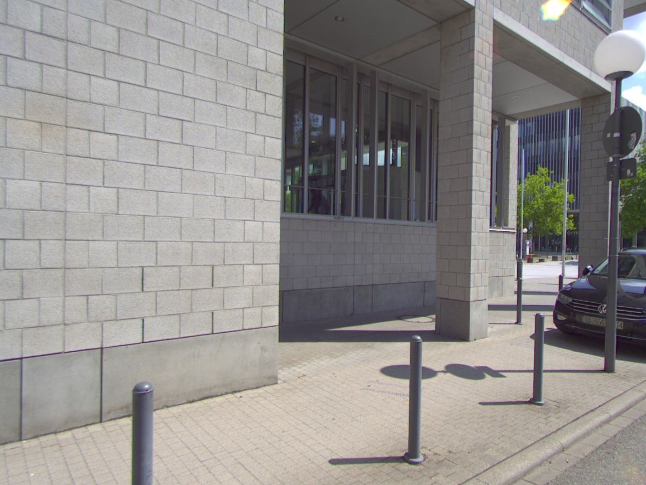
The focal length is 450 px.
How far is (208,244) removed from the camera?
408 cm

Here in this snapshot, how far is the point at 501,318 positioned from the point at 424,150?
3.88 m

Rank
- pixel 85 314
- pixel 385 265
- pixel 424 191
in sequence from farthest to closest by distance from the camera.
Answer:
pixel 424 191, pixel 385 265, pixel 85 314

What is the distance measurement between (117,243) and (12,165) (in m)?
0.84

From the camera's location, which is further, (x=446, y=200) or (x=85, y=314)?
(x=446, y=200)

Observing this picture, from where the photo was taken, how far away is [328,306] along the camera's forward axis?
8189 millimetres

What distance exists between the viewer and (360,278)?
8.68 m

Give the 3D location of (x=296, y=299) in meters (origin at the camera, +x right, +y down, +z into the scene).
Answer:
(-0.44, 0.95, 7.77)

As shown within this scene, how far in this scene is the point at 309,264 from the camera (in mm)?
7939

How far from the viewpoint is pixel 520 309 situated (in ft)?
31.5

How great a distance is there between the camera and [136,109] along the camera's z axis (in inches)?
145

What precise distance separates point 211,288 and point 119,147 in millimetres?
1344

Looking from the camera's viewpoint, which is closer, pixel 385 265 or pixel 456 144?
pixel 456 144

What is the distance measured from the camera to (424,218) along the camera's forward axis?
392 inches

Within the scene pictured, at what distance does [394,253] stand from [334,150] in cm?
236

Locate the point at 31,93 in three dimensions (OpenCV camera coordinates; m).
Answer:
(-2.04, -1.01, 3.27)

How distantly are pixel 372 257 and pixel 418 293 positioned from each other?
1578 millimetres

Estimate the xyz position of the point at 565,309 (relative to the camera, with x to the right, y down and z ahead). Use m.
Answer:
(3.73, 0.99, 6.72)

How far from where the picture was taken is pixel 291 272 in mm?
7727

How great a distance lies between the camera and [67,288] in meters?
3.39

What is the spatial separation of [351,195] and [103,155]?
546 centimetres

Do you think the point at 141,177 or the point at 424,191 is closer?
the point at 141,177

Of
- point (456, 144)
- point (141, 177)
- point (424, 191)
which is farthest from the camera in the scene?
point (424, 191)
